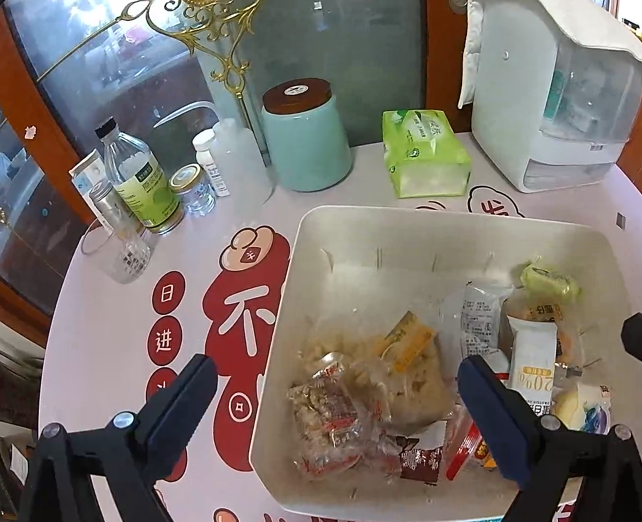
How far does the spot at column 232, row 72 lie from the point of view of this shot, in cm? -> 35.7 cm
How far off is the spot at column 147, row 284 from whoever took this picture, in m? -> 0.375 m
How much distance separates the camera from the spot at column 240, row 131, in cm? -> 34.3 cm
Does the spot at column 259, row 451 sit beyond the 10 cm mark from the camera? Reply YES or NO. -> YES
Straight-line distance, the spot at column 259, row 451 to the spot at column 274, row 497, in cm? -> 3.6 cm
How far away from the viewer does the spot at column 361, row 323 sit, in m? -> 0.292 m
